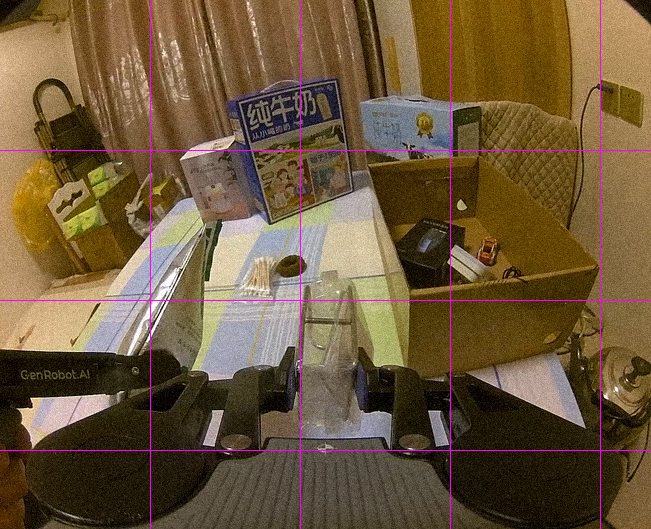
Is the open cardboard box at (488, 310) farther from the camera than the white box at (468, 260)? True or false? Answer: False.
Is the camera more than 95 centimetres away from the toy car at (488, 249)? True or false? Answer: False.
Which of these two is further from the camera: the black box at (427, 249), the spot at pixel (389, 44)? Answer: The spot at pixel (389, 44).
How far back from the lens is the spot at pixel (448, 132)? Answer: 52.7 centimetres.
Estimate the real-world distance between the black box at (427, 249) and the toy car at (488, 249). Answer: 12.0 centimetres.
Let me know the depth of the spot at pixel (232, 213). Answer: 70.3 centimetres.
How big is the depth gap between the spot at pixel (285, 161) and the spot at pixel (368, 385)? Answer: 50.5 centimetres.
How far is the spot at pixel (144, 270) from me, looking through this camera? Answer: 61.3 centimetres.
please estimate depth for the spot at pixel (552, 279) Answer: 22.5 centimetres.
